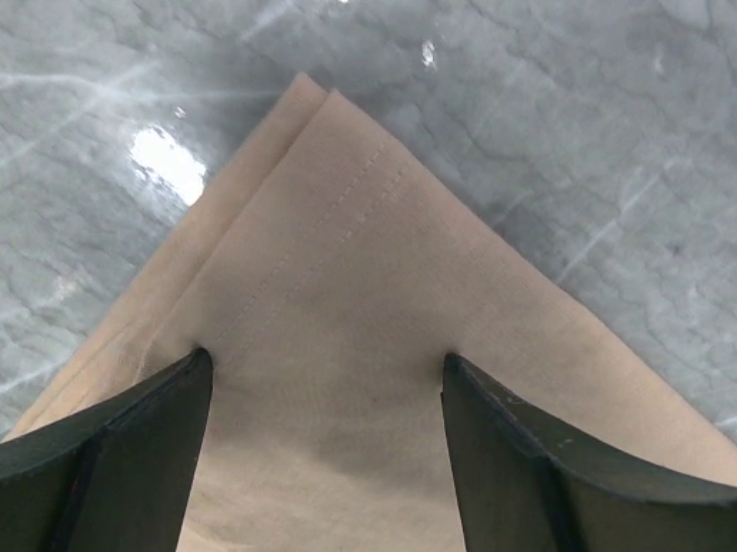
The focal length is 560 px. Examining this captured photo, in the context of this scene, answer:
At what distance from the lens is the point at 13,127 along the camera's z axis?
12.9cm

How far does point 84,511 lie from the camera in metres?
0.08

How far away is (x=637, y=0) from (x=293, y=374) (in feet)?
0.40

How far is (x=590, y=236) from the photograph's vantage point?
0.14 meters

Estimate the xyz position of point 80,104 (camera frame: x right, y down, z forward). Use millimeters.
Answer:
(-67, -40, 128)

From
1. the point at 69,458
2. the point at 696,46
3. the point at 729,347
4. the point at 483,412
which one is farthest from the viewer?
the point at 729,347

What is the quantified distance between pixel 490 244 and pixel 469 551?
72 millimetres

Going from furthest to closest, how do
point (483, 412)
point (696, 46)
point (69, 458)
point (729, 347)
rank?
point (729, 347) > point (696, 46) > point (483, 412) > point (69, 458)

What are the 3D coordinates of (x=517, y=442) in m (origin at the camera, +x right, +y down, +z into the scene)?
(0.023, 0.026, 0.087)

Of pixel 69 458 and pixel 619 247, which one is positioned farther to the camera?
pixel 619 247

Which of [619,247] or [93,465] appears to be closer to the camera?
[93,465]

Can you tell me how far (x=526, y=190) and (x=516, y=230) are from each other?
10 millimetres

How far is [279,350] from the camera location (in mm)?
152

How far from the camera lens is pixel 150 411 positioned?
10.5 cm

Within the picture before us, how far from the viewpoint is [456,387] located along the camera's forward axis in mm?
131

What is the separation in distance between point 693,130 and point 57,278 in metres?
0.16

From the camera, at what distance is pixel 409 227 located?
14.1 centimetres

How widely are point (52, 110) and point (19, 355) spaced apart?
69 millimetres

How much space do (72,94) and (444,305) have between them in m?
0.10

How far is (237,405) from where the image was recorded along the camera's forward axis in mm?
157

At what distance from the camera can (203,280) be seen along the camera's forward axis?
0.14 meters

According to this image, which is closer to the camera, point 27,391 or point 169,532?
point 169,532

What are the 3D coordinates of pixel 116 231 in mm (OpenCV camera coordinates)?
(-64, -11, 139)
